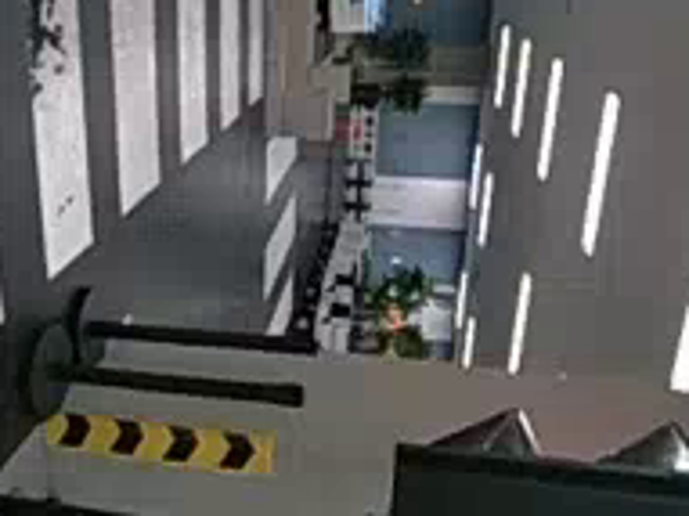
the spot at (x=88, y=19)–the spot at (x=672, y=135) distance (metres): 3.6
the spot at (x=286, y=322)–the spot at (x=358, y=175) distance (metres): 6.1
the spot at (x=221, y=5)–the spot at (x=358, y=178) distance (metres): 10.0
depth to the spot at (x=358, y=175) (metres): 14.7
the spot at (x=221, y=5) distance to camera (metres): 4.7
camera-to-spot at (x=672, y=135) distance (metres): 4.9
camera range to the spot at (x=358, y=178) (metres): 14.7
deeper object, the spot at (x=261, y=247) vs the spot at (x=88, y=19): spot at (x=261, y=247)
